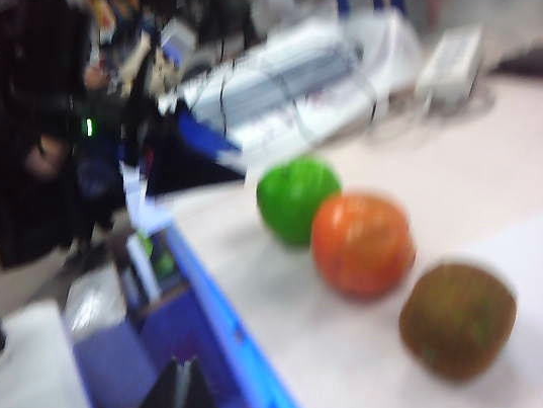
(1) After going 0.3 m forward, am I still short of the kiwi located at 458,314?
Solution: No.
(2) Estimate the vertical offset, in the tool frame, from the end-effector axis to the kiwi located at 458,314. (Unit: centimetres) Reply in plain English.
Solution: For the arm to point straight at the kiwi located at 458,314, its up/down shift in the end effector's frame is 11.2 cm down.
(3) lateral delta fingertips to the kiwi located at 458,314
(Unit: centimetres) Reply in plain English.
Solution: Seen from the wrist camera, the kiwi located at 458,314 is offset from the fingertips by 13.5 cm to the right.
